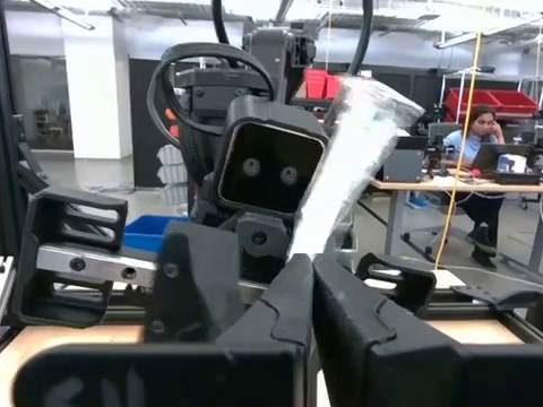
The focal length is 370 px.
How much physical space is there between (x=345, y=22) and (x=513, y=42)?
2.226 m

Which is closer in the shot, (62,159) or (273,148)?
(273,148)

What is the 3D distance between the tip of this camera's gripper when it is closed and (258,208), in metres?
0.078

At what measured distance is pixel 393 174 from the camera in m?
2.097

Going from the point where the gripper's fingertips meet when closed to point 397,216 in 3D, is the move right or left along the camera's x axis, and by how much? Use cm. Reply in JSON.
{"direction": "right", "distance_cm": 84.6}

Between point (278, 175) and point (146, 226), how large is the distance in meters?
2.361

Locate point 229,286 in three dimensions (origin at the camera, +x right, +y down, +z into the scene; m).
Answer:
(-0.016, 0.031, 0.136)

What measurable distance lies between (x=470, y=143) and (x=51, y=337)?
295.1 cm

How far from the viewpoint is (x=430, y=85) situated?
15.357 feet

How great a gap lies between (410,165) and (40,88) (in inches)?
194.07

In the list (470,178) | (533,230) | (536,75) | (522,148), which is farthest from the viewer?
(536,75)

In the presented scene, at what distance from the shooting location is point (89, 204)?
0.491ft

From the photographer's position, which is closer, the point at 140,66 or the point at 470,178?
the point at 470,178

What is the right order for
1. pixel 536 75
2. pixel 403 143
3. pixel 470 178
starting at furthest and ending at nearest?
1. pixel 536 75
2. pixel 470 178
3. pixel 403 143

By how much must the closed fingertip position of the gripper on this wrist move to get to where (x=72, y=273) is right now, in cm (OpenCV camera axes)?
(-9.3, 1.0, 4.2)

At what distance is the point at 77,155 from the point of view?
5.059 meters

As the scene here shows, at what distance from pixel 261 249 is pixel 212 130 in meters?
0.082

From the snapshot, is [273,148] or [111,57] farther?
[111,57]

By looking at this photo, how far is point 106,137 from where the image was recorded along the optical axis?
501.9 cm

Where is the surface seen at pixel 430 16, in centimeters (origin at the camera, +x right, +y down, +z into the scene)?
(201.2, -236.8, 459.9)

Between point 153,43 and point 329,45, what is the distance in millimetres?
2325

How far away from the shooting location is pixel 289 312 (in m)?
0.068

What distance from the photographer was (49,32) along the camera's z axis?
15.195 ft

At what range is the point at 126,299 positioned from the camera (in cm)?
56.6

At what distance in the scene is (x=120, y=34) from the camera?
186.09 inches

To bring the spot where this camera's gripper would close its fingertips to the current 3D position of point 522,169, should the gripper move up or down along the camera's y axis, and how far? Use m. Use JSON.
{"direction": "up", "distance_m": 0.245}

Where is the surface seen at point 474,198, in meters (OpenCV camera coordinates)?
(1.519, -0.037, 2.719)
